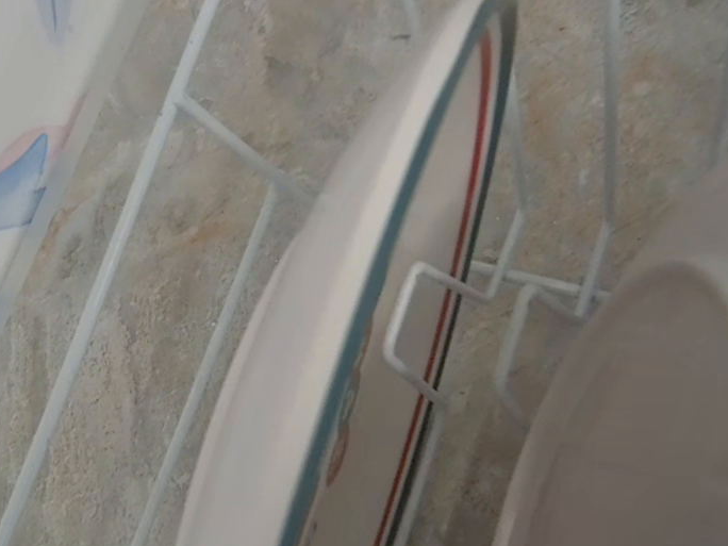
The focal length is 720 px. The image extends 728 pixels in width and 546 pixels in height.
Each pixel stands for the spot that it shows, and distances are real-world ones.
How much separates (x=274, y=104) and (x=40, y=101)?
151mm

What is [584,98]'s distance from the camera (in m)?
0.284

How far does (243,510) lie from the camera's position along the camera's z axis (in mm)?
74

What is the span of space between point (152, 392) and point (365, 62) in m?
0.165

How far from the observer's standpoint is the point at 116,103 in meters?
0.367

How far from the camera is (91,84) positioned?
0.395m

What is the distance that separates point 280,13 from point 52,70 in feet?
0.466

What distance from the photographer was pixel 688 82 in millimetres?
274

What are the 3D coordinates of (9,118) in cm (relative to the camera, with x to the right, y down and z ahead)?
(-19.8, -8.1, 36.3)

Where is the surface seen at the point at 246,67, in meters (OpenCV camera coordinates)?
(-0.059, -0.094, 0.345)

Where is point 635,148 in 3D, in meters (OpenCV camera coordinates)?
(0.086, -0.040, 0.273)

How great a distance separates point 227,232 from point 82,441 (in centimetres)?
11.2

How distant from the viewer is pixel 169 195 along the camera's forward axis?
0.336 meters

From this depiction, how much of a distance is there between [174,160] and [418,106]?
0.911ft

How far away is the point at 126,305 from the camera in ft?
1.066

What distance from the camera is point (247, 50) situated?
0.347m

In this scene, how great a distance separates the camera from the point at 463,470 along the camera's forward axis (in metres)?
0.258
